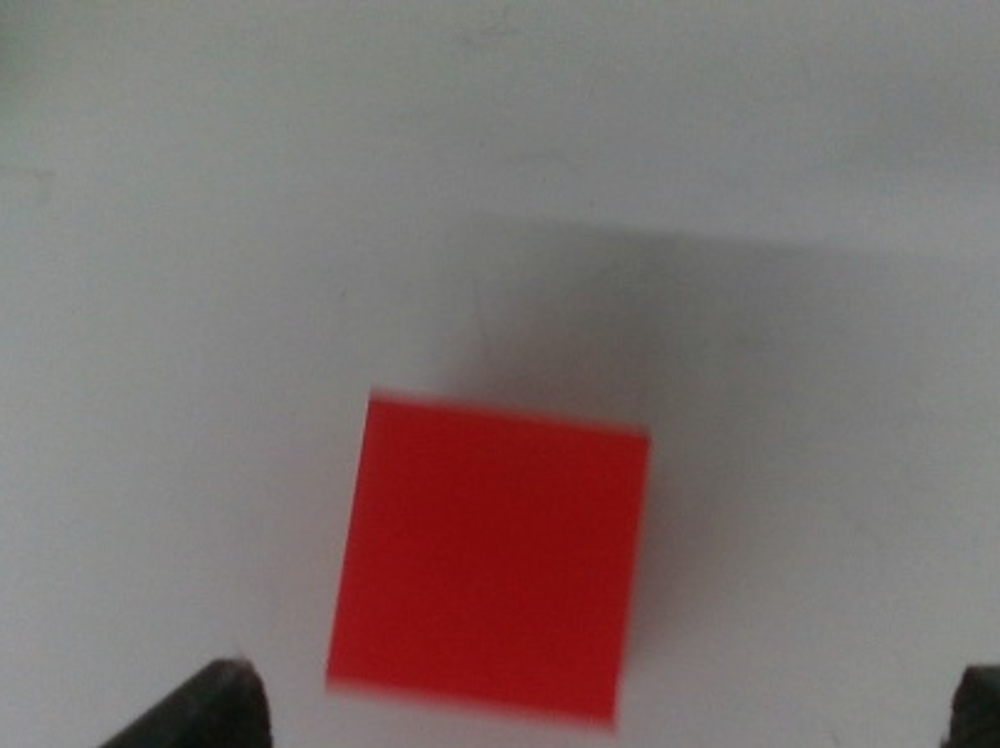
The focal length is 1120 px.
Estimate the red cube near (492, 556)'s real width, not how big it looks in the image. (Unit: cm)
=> 4.9 centimeters
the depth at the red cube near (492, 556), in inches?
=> 7.5 inches
